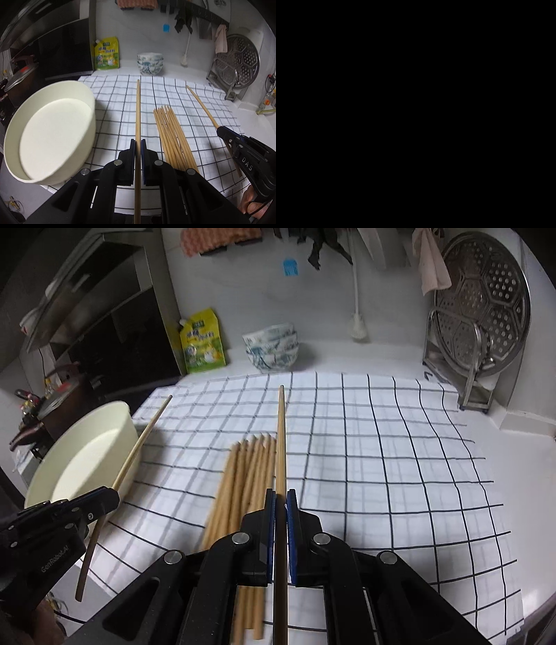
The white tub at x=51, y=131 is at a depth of 19.2 centimetres.
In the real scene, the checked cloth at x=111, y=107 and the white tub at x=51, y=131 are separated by 18.2 centimetres, point to point.
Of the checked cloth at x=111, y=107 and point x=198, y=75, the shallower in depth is the checked cloth at x=111, y=107.
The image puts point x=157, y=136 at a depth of 23.5 centimetres.
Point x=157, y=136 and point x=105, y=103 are 17.9 centimetres apart.
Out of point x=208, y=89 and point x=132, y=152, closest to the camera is point x=132, y=152.
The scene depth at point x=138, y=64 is 41.8 centimetres.
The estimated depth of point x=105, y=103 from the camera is 30.5 centimetres.
